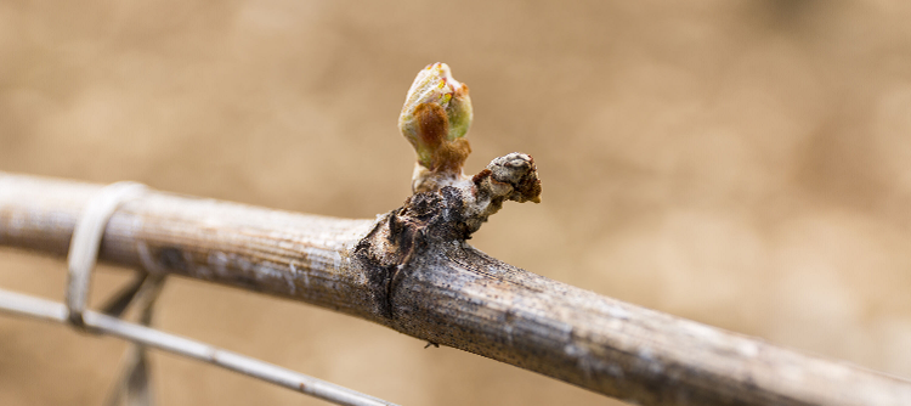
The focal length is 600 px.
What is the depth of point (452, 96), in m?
0.05
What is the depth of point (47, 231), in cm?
7.9
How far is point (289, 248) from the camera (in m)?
0.06
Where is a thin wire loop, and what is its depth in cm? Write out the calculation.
Position in the image: (91, 244)
Edge pixels: (67, 319), (117, 182)
Size in pixels = sqrt((117 - 67)^2 + (319 - 182)^2) = 146 px
Physical size: about 1.8 cm
Distance from the camera = focal length * physical size / size in pixels = 600 * 1.8 / 146 = 7.4 cm
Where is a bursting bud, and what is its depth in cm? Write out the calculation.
Position in the image: (437, 122)
Edge pixels: (434, 63), (440, 179)
Size in pixels = sqrt((440 - 434)^2 + (179 - 63)^2) = 116 px
Physical size: about 1.0 cm
Distance from the camera = focal length * physical size / size in pixels = 600 * 1.0 / 116 = 5.2 cm
